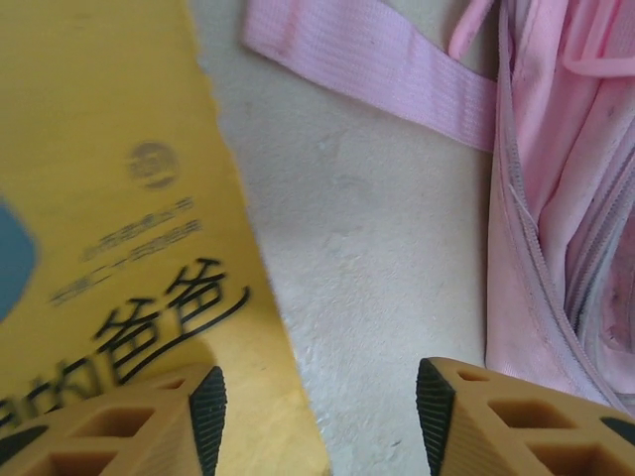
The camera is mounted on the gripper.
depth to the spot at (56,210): 7.8 cm.
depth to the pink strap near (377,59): 11.7 cm.
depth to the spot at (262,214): 11.1 cm.
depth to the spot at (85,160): 8.1 cm.
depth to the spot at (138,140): 8.6 cm.
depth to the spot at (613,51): 11.6 cm.
